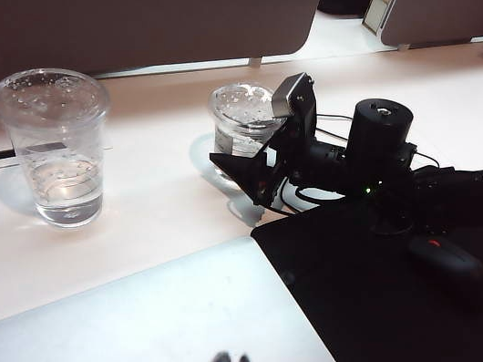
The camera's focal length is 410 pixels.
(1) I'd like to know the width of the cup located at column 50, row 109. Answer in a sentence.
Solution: To fit around the cup located at column 50, row 109, the fingers should spread 8.3 centimeters.
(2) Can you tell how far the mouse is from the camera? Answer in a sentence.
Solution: Seen from the camera, the mouse lies at a depth of 49.3 centimeters.
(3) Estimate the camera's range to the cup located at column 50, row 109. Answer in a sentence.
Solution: Relative to the camera, the cup located at column 50, row 109 sits at a depth of 35.8 centimeters.
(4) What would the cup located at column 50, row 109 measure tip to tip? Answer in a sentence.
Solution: The object referred to as the cup located at column 50, row 109 is roughly 15.4 centimeters long.
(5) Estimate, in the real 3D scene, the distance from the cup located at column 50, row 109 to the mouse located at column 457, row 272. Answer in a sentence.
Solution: Taking depth into account, the cup located at column 50, row 109 and the mouse located at column 457, row 272 are 46.1 centimeters apart.
